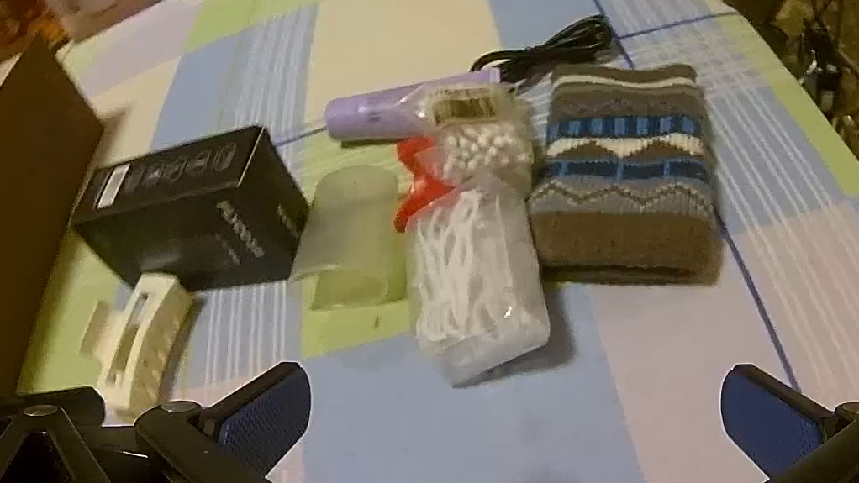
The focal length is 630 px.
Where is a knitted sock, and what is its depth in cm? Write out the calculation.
Location: (623, 200)
Opposite edges: (540, 174), (710, 173)
Apparent size = √((710 - 540)² + (174 - 173)²) = 170 px
Physical size ≈ 8.4 cm
Depth = focal length · physical size / apparent size = 630 · 8.4 / 170 = 31.1 cm
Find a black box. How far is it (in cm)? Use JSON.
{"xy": [212, 211], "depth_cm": 28.7}
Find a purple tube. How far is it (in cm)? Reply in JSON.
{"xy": [375, 117], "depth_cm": 37.4}
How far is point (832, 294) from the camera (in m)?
0.266
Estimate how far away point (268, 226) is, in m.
0.303
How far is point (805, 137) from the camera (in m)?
0.328
